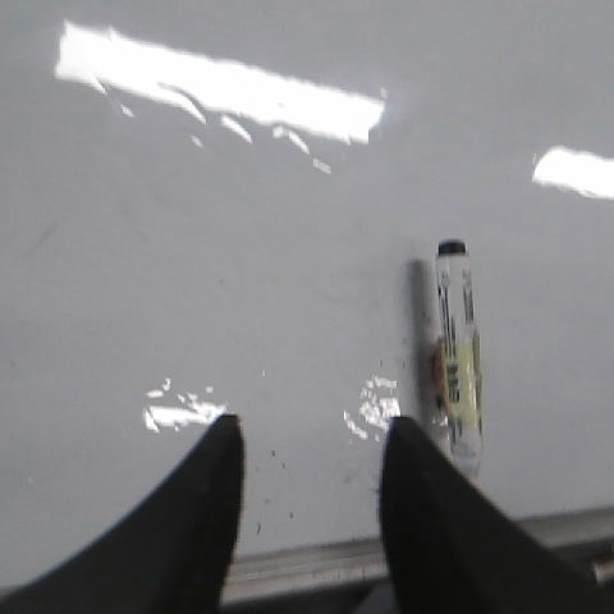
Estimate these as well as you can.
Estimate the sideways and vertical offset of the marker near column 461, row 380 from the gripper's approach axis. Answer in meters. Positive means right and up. (0.071, -0.079)
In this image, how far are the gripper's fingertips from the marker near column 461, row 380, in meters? 0.199
